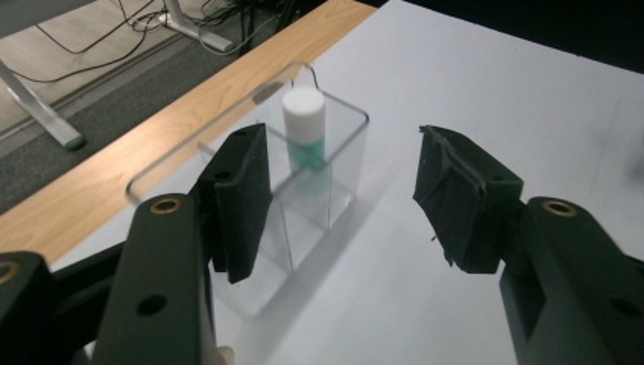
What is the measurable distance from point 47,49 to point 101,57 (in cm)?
27.4

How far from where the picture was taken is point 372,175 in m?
0.283

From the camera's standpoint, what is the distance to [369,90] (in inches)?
13.84

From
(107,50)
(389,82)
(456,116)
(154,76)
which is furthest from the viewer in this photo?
(107,50)

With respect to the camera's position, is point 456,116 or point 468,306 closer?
point 468,306

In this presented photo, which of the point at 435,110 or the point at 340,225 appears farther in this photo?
the point at 435,110

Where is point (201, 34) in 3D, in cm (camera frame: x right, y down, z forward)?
(-56.3, -69.1, 152.7)

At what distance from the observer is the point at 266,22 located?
162.3 centimetres

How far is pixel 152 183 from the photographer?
0.168 meters

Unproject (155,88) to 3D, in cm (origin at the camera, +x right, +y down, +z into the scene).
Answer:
(-68.8, -38.7, 135.5)

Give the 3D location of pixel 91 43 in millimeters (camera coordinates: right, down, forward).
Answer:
(-1085, -656, 1539)

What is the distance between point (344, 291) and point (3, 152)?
1467 millimetres

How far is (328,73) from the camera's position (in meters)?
0.370

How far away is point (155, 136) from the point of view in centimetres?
34.0

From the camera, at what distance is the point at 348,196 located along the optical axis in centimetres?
25.6

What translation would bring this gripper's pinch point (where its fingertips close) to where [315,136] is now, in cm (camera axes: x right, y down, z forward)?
(-0.9, -2.3, 9.0)

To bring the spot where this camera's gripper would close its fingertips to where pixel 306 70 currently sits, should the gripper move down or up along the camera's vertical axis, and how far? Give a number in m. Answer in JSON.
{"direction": "up", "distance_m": 0.067}

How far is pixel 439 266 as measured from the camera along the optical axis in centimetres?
23.3

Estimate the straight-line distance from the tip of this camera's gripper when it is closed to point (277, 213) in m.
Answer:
0.064

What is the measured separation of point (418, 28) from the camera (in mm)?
427

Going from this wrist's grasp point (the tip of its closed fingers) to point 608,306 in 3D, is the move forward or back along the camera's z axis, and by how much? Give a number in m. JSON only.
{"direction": "back", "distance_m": 0.055}

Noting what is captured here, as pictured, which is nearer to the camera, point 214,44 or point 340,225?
point 340,225

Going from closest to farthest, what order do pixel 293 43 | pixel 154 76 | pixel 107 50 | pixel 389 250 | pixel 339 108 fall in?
pixel 339 108, pixel 389 250, pixel 293 43, pixel 154 76, pixel 107 50

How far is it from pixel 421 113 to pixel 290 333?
23.8 cm

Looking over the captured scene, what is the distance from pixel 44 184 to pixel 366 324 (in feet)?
4.151

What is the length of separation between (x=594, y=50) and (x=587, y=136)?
2.190 ft

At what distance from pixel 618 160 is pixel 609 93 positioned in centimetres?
10.0
